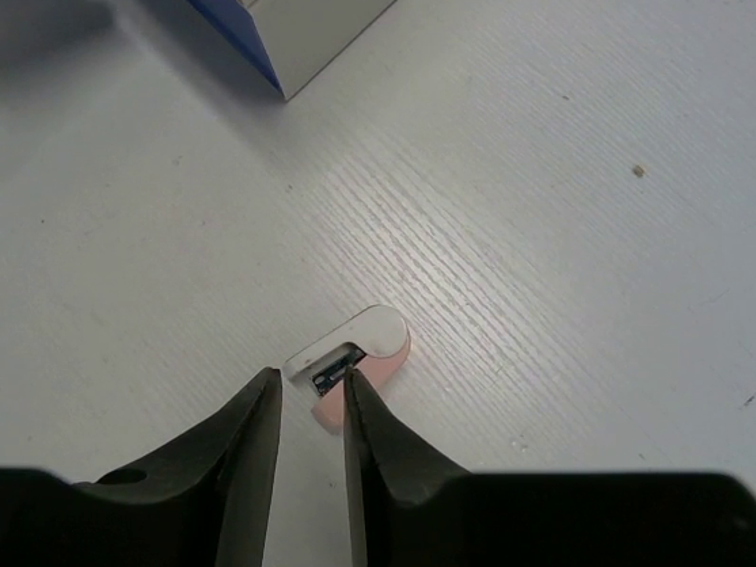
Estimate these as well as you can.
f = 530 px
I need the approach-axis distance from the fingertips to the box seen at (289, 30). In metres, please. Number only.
0.191

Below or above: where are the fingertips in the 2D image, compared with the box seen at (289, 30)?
below

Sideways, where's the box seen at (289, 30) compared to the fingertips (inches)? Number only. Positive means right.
-0.7

